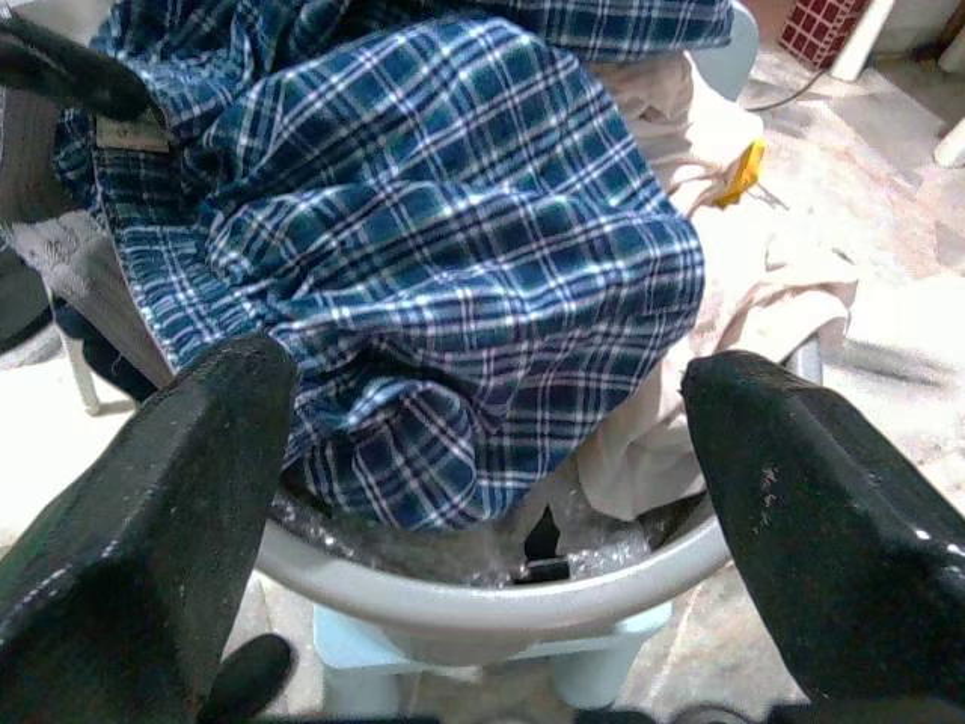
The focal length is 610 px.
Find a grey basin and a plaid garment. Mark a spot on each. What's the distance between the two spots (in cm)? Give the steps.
Grey basin: at (498, 596), depth ~ 22.1 cm
Plaid garment: at (451, 225), depth ~ 20.3 cm
Gap across the image ~ 13.2 cm
Depth gap = 22.1 - 20.3 = 1.8 cm
Total distance = sqrt(gap across the image**2 + depth gap**2) = sqrt(13.2**2 + 1.8**2) = 13.3 cm
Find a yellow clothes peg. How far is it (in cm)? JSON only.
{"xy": [739, 169], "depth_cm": 33.9}
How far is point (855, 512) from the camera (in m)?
0.063
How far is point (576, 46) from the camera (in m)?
0.255
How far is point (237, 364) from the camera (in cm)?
8.6
